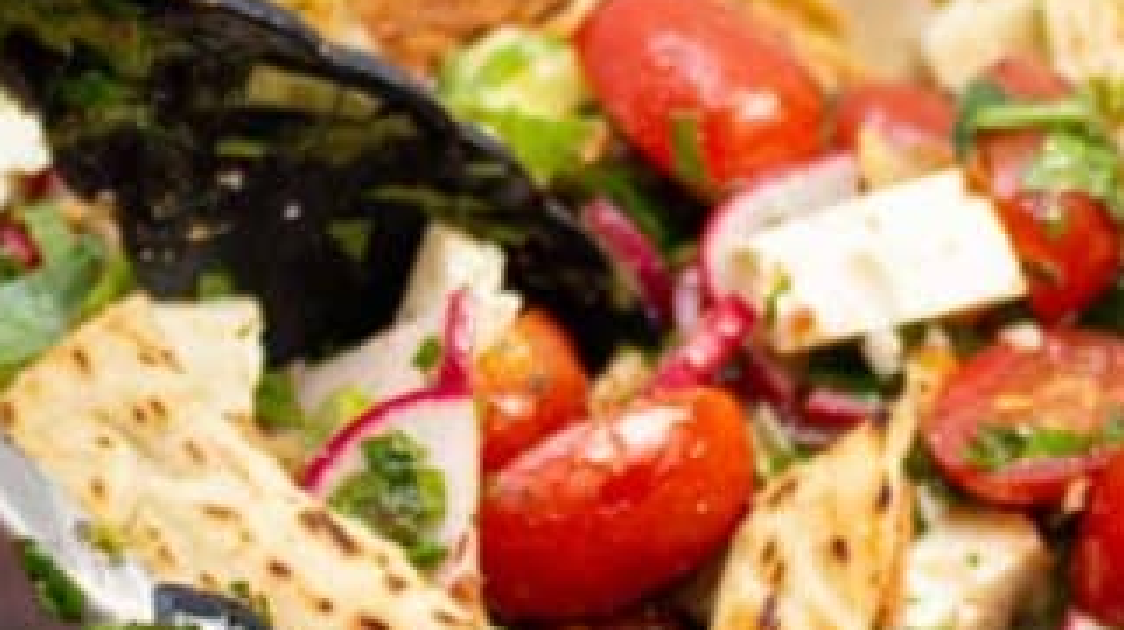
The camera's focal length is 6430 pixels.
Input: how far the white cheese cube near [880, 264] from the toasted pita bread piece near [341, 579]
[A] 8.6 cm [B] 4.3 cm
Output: A
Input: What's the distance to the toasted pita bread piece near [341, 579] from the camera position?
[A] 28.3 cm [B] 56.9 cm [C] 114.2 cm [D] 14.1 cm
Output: B
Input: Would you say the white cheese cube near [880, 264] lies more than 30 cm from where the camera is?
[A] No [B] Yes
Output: B
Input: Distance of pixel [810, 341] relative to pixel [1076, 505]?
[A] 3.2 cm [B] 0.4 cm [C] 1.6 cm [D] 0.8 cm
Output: A
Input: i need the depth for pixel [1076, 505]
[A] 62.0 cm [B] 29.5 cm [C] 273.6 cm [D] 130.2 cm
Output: A
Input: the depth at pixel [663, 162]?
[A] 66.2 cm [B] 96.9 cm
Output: A
